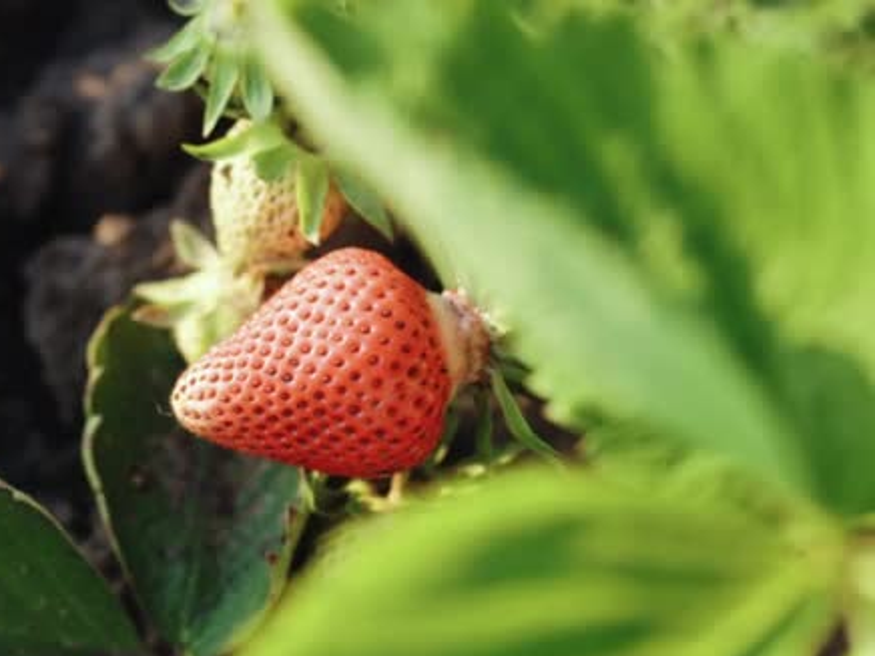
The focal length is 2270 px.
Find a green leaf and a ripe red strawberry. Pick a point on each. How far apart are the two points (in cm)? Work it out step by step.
Green leaf: pixel (181, 498), depth ≈ 30.6 cm
Ripe red strawberry: pixel (338, 370), depth ≈ 27.0 cm
Gap in the image plane ≈ 2.7 cm
Depth gap = 30.6 − 27.0 = 3.6 cm
Total distance = √(gap in the image plane² + depth gap²) = √(2.7² + 3.6²) = 4.5 cm
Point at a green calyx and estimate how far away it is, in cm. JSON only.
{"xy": [199, 295], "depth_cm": 30.3}
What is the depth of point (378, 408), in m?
0.270
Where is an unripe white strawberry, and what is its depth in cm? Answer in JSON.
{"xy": [263, 213], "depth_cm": 29.0}
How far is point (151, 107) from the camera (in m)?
0.341
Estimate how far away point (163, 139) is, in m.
0.343
